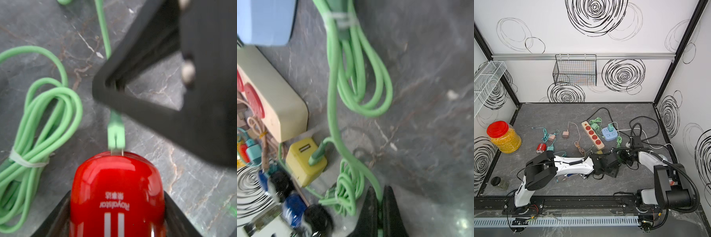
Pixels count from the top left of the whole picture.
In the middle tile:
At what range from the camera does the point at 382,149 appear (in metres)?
0.10

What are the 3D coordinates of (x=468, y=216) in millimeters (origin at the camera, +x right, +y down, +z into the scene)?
(66, 54, 68)

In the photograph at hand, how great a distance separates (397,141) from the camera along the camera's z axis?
86mm

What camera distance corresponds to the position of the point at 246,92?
167 mm

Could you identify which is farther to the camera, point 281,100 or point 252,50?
point 252,50

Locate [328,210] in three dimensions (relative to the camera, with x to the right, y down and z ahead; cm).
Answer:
(-4.2, 14.3, 23.3)

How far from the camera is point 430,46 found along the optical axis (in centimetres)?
5.5

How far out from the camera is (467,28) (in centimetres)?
4.4

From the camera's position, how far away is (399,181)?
0.10m

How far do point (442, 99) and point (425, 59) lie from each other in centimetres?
2.0

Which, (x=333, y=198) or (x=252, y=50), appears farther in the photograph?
(x=252, y=50)

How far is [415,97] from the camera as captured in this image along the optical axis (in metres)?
0.07

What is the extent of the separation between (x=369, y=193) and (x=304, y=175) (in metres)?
0.10

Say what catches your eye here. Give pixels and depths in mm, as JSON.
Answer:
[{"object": "yellow charger", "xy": [306, 160], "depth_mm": 157}]

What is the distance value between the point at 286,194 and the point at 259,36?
305mm

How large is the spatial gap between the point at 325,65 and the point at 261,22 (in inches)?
1.83

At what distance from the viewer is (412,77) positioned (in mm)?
65
